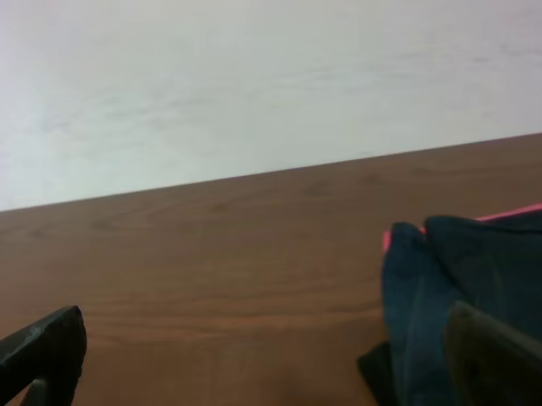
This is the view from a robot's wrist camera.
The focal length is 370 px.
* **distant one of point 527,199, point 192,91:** point 192,91
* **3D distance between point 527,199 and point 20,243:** 28 inches
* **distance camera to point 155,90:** 22 inches
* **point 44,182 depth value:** 26 inches
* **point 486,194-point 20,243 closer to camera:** point 486,194
